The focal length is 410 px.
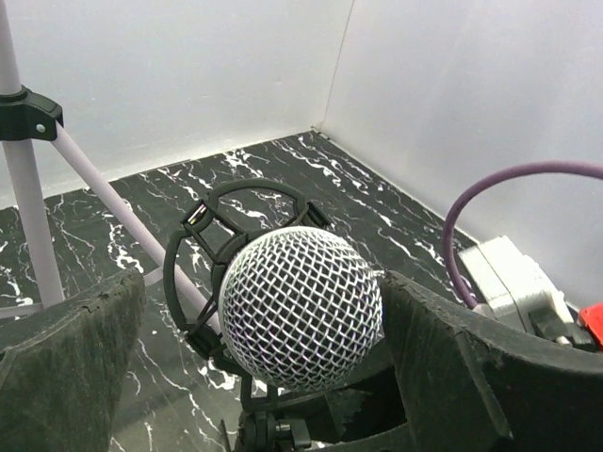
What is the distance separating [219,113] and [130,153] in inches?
7.12

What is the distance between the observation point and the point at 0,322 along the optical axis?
411 mm

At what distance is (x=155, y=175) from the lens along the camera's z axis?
0.67m

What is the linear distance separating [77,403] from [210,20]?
2.155 feet

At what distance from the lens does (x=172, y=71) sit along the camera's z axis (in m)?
0.63

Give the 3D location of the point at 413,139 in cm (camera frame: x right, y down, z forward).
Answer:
(22.1, -17.2, 83.6)

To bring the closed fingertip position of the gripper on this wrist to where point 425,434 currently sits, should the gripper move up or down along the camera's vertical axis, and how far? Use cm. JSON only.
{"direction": "down", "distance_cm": 3.5}

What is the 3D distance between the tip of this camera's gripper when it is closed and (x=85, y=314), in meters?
0.07

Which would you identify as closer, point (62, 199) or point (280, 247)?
point (280, 247)

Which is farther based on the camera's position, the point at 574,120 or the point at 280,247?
the point at 574,120

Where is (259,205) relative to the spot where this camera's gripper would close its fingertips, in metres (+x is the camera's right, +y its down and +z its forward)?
(-0.056, -0.053, 0.532)

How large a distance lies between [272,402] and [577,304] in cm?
69.4

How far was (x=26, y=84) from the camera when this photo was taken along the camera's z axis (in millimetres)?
492

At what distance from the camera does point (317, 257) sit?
12.7 centimetres

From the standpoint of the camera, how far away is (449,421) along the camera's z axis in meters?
0.09

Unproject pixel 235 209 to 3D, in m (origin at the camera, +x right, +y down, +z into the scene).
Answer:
(-0.109, -0.027, 0.655)

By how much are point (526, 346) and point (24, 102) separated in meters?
0.30

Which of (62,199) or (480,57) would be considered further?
(480,57)

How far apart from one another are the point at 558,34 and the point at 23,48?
0.73 metres

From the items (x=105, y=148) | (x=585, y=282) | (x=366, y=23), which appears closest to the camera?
(x=105, y=148)

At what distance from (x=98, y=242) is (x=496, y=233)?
0.68 metres

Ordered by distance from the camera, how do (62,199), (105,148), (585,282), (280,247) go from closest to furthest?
(280,247) < (62,199) < (105,148) < (585,282)

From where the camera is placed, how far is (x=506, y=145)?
722 mm

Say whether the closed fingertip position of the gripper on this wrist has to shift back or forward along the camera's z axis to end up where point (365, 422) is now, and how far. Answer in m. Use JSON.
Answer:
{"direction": "forward", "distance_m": 0.091}

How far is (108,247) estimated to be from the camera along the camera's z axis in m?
0.53

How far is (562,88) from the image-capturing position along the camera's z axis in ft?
2.11

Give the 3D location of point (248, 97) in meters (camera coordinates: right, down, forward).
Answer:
(-0.103, -0.245, 0.774)
